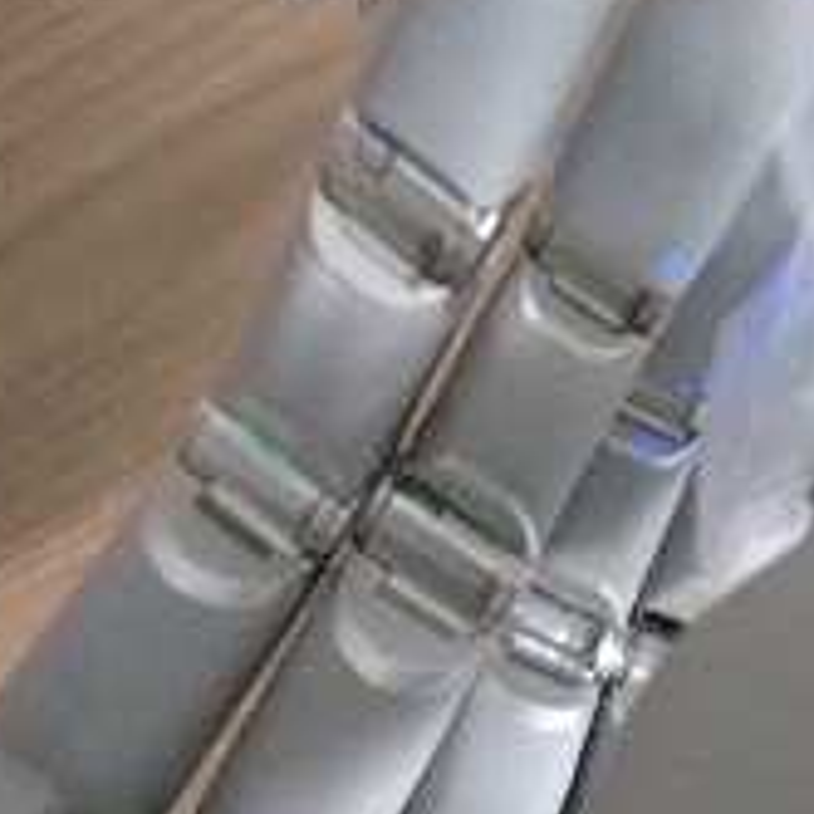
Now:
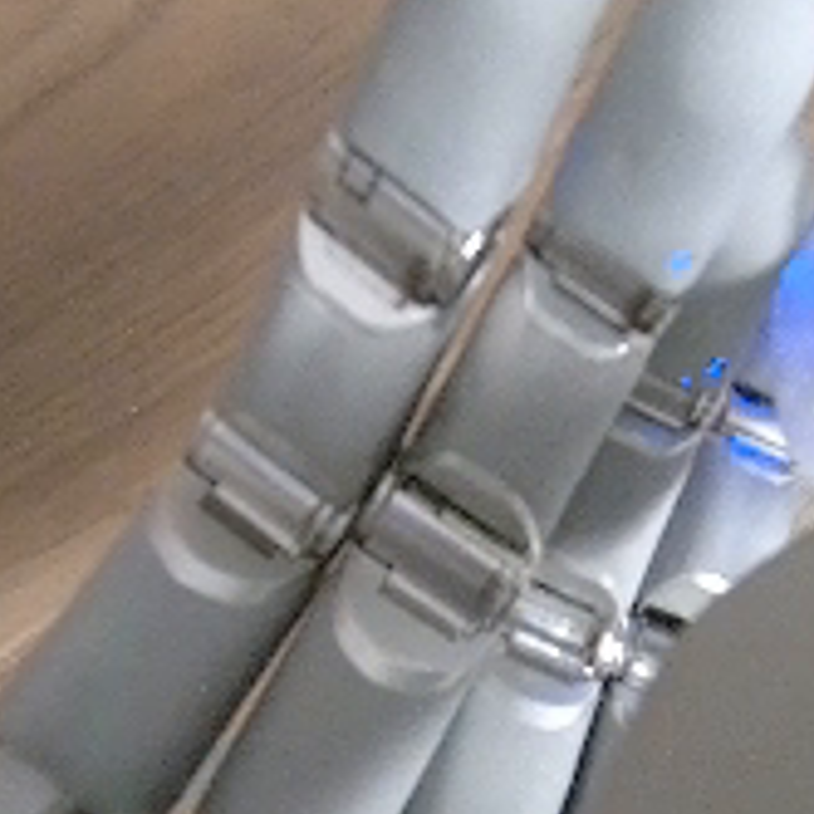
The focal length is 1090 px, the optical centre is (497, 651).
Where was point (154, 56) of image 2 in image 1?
out of view
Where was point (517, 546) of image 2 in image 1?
moved
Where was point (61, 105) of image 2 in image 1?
out of view
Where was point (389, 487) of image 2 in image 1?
moved
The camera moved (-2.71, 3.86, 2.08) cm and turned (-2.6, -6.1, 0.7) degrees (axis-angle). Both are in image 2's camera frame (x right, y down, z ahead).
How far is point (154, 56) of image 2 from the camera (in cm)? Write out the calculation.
Match in image 1: out of view, so can't triangulate
Estimated depth ≈ 20.9 cm
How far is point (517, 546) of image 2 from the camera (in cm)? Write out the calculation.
Match in image 1: it moved, so can't triangulate
Estimated depth ≈ 9.8 cm
